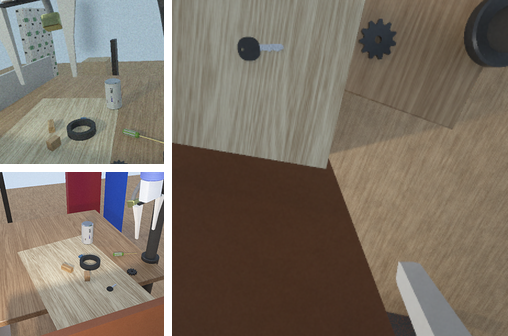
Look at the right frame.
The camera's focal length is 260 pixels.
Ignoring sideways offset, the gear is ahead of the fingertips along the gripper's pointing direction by 28.9 cm.
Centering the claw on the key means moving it 6.3 cm to the left and 9.2 cm up.
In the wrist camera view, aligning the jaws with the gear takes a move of 10.0 cm to the right and 10.8 cm up.
